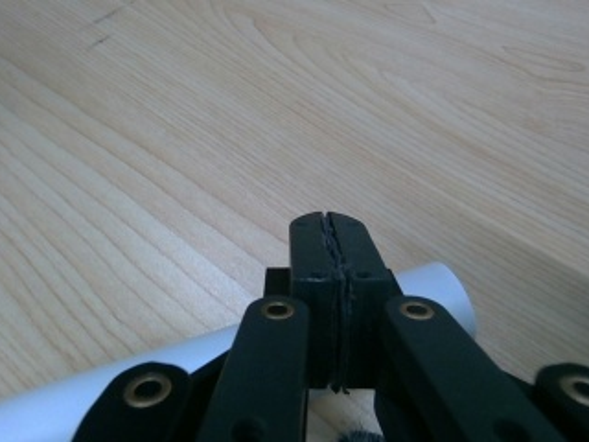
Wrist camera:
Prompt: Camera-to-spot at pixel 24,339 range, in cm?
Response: 13.1 cm

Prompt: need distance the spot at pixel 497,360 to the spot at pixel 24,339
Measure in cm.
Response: 15.0 cm

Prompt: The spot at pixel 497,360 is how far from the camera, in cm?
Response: 11.7 cm

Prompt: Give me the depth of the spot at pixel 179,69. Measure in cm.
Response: 20.3 cm

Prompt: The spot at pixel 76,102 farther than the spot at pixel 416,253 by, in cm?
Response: 5.7 cm

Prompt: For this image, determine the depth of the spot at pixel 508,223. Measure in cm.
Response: 14.1 cm

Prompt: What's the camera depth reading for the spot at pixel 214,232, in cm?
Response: 14.8 cm

